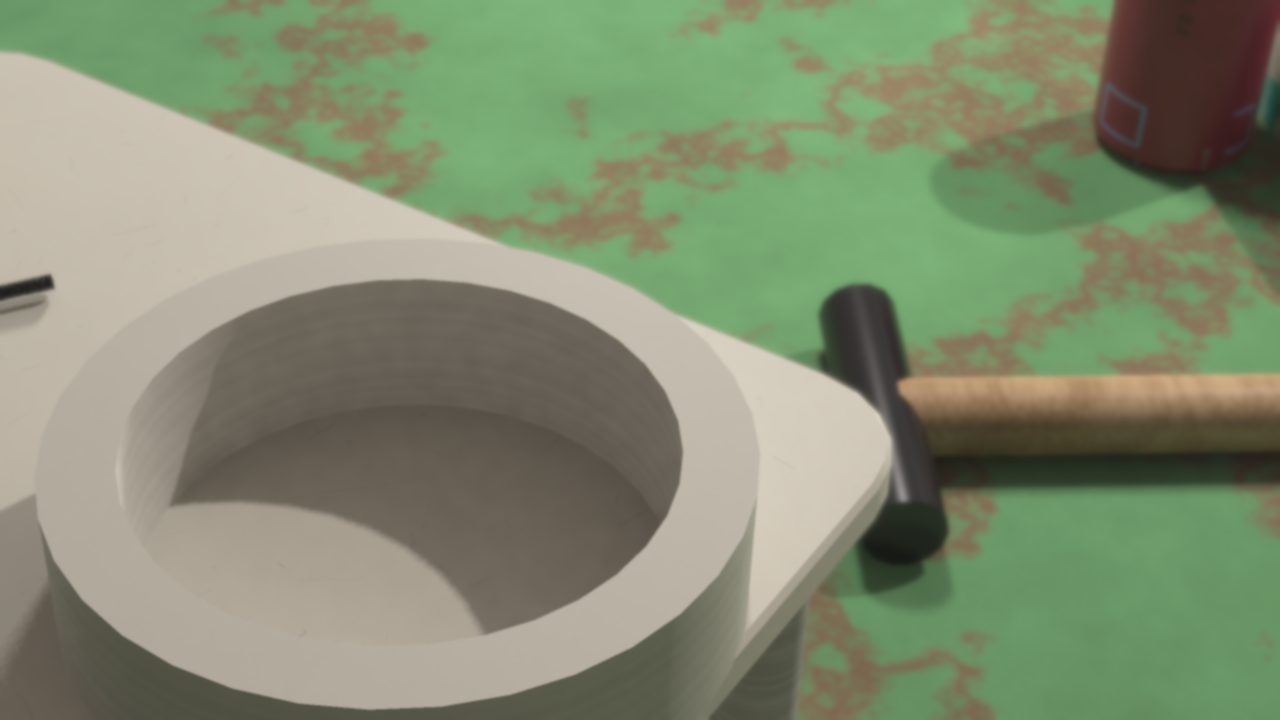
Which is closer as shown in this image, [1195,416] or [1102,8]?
[1195,416]

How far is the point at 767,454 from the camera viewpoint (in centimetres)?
34.6

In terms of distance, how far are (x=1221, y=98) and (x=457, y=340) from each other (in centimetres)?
56.8

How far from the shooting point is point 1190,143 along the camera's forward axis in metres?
0.860

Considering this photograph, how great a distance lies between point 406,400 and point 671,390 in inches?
2.05

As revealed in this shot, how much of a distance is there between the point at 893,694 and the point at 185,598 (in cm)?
39.9

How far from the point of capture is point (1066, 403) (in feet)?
2.379

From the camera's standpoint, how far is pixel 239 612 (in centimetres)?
31.6

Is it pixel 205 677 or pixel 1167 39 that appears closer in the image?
pixel 205 677

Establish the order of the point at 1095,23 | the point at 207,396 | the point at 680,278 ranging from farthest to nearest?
the point at 1095,23, the point at 680,278, the point at 207,396

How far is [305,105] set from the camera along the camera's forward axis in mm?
893

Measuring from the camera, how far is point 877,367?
2.401ft

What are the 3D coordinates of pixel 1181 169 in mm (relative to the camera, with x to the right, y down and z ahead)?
(206, -72, 867)

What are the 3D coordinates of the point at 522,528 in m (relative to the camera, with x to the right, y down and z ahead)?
(-0.017, 0.024, 0.331)

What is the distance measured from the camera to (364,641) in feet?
1.024

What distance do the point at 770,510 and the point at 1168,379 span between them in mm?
426

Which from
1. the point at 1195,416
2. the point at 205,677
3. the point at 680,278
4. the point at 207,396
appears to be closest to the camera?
the point at 205,677

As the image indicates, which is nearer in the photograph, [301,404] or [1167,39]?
[301,404]

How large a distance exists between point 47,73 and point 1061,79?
580 mm

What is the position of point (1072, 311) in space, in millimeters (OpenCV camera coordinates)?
(153, -17, 804)

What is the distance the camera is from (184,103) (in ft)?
2.925

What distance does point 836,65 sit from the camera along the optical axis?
3.055 ft

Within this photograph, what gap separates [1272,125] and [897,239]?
0.176 meters
